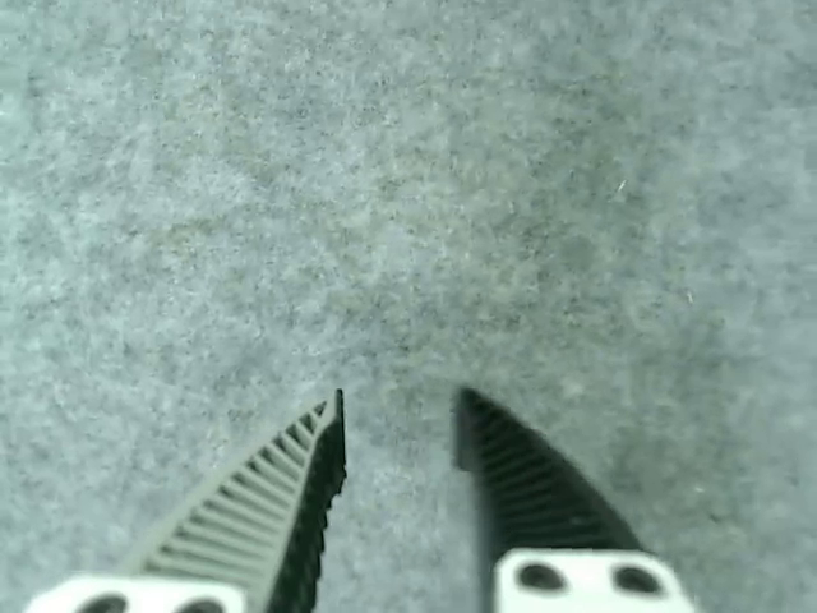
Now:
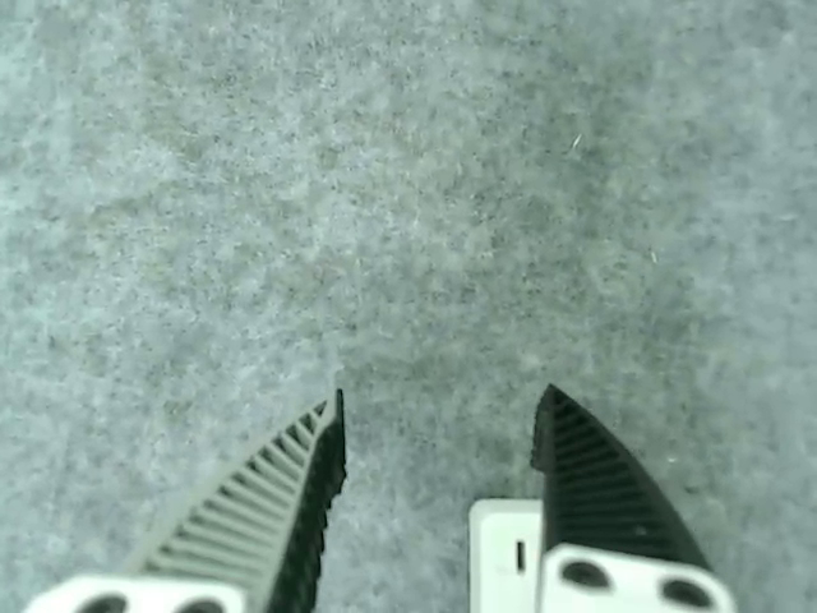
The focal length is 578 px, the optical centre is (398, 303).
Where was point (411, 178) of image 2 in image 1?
[465, 212]
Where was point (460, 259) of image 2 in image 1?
[507, 291]
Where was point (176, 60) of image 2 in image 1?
[254, 92]
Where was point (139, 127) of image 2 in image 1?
[217, 152]
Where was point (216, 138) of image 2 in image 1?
[286, 166]
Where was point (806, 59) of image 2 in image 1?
out of view
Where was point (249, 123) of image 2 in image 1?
[317, 153]
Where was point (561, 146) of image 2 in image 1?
[606, 190]
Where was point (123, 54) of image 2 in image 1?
[204, 83]
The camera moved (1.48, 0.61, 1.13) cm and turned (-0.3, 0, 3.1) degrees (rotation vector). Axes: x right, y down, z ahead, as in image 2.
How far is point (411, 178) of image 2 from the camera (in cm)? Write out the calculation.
Match in image 1: (465, 212)
Lens distortion: small
With the camera's turn undone = (465, 212) rotated by (0.3, 0, -3.1) degrees = (460, 205)
Disparity in x = 460 - 411 = 49 px
Pixels from centre = 460 - 398 = 62 px
Depth = (focal length × move right - pixels from centre × move ahead) / disparity = (578 × 1.48 - 62 × 1.13) / 49 = (855.44 - 70.06) / 49 = 785.38 / 49 = 16.0 cm
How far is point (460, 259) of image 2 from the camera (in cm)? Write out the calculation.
Match in image 1: (507, 291)
Lens distortion: small
With the camera's turn undone = (507, 291) rotated by (0.3, 0, -3.1) degrees = (506, 282)
Disparity in x = 506 - 460 = 46 px
Pixels from centre = 506 - 398 = 108 px
Depth = (focal length × move right - pixels from centre × move ahead) / disparity = (578 × 1.48 - 108 × 1.13) / 46 = (855.44 - 122.04) / 46 = 733.4 / 46 = 15.9 cm
